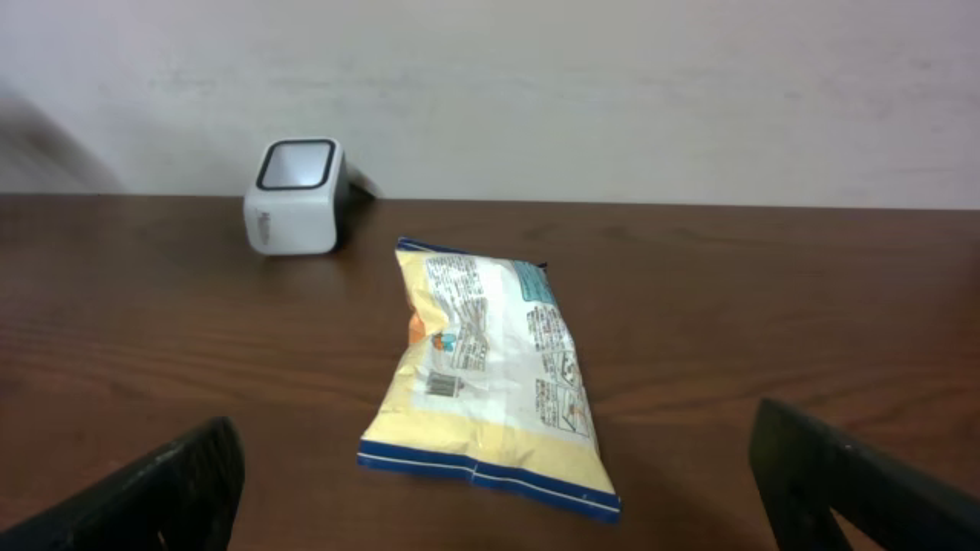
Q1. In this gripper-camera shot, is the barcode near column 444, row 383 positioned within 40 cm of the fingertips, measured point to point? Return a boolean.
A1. true

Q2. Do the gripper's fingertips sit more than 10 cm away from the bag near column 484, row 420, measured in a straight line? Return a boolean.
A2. true

